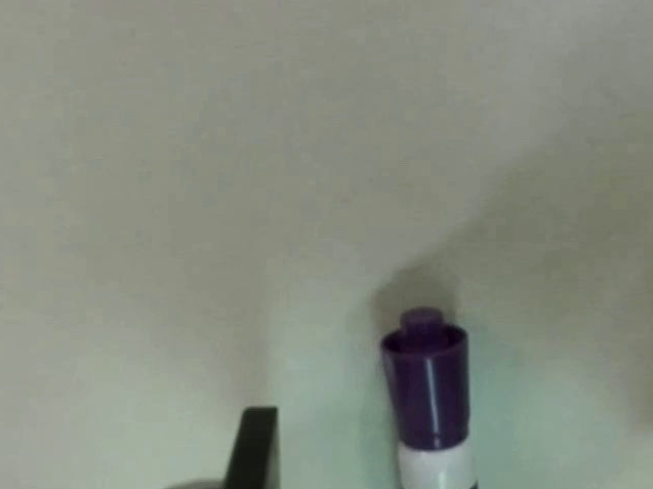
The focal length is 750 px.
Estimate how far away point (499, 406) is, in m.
0.177
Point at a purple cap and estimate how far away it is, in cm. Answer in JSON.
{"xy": [425, 350], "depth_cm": 15.2}
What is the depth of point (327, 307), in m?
0.166
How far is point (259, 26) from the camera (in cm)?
14.6
